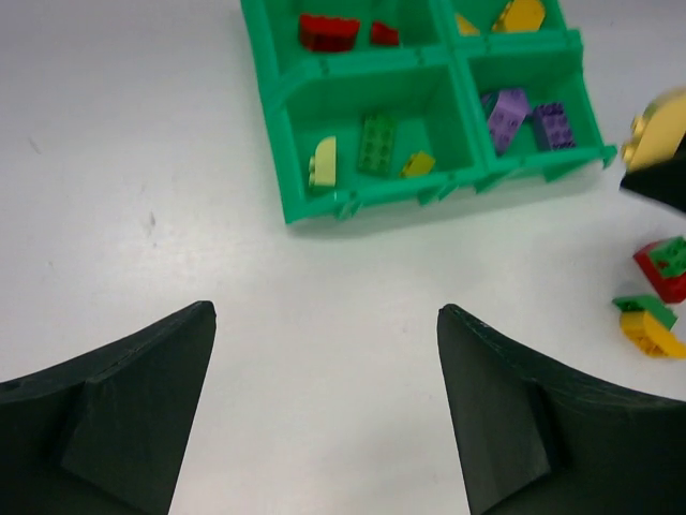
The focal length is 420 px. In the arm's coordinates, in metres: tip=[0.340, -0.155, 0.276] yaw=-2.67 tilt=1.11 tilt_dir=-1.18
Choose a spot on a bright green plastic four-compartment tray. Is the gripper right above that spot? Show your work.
Bright green plastic four-compartment tray: pixel (359, 204)
Going straight down, the gripper lands at: (287, 340)
Gap right in the image ≈ 0.054 m
Gap up in the image ≈ 0.112 m
Image right, in the arm's axes = (cos(yaw), sin(yaw)) = (cos(-2.67), sin(-2.67)) = (-0.891, -0.454)
Image up, in the arm's axes = (-sin(yaw), cos(yaw)) = (0.454, -0.891)
Move = gap right · image right + gap up · image up = 0.054 · (-0.891, -0.454) + 0.112 · (0.454, -0.891) = (0.003, -0.124) m
Target = tip + move = (0.340, -0.155) + (0.003, -0.124) = (0.343, -0.279) m
Distance to move = √(0.003² + (-0.124)²) = 0.124 m
Lined up (within 0.02 m)? 0.124 ≥ 0.02, so no
